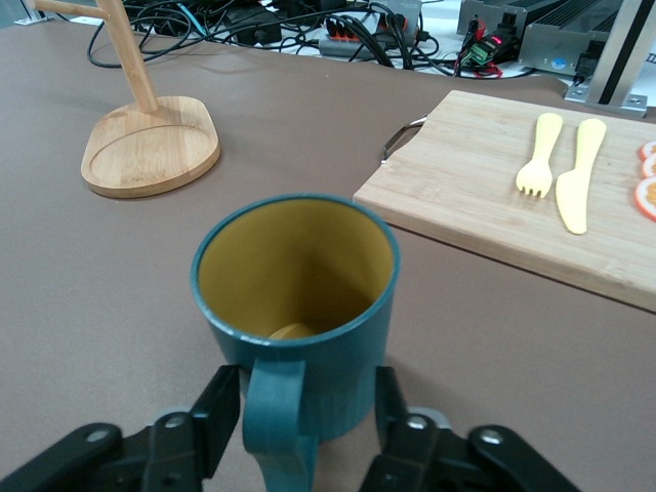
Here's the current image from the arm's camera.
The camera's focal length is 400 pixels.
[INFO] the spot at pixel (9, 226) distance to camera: 34.4 centimetres
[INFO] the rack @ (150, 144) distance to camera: 41.9 centimetres
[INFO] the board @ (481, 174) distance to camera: 33.2 centimetres
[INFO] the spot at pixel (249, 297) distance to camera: 19.6 centimetres
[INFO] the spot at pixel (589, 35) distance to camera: 49.4 centimetres
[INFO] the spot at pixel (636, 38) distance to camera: 38.8 centimetres
